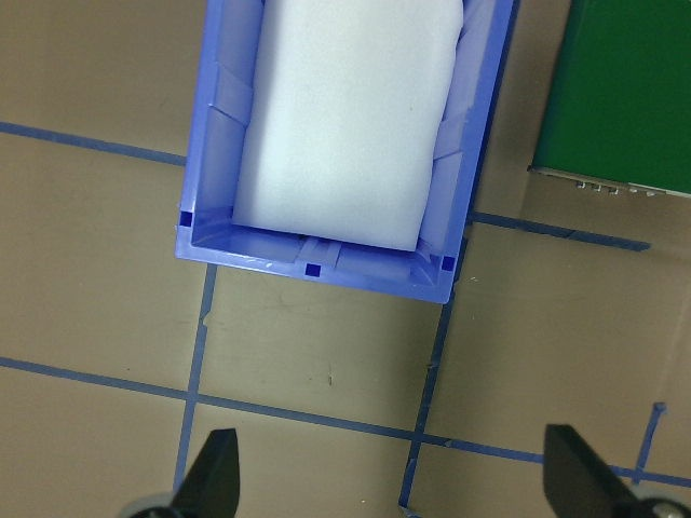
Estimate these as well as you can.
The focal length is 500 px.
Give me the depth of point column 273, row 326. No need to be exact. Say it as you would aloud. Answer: Twenty inches.
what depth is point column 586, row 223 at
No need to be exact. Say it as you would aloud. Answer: Nineteen inches.
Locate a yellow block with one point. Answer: No yellow block in this image.
